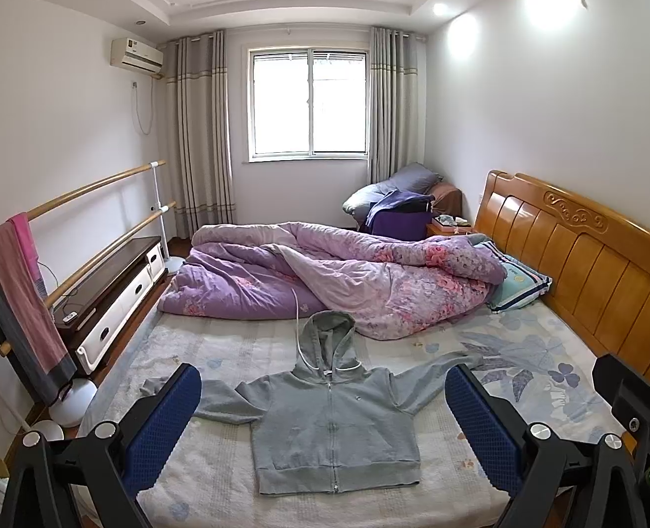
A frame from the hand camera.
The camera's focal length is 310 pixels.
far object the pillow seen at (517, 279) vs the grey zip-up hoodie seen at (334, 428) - The pillow.
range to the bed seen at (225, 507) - 0.49 m.
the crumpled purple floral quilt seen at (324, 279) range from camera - 1.28 m.
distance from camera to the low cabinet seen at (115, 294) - 1.70 m.
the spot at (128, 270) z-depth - 1.92 m.
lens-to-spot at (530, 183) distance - 1.43 m.
